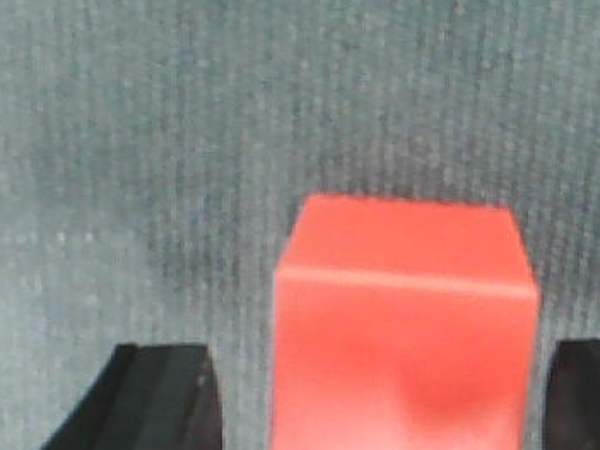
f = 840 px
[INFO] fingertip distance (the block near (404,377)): 16 mm
